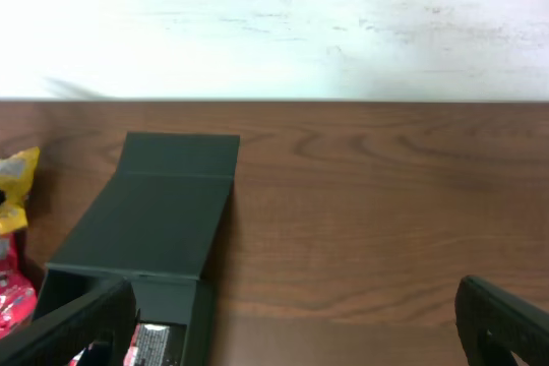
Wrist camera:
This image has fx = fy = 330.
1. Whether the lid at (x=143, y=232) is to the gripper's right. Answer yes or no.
no
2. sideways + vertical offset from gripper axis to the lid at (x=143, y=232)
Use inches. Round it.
8 inches to the left, 7 inches down
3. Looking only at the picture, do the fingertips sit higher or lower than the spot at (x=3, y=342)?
higher
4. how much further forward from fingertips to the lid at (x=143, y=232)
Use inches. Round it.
roughly 12 inches
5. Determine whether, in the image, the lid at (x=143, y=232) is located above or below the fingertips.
above
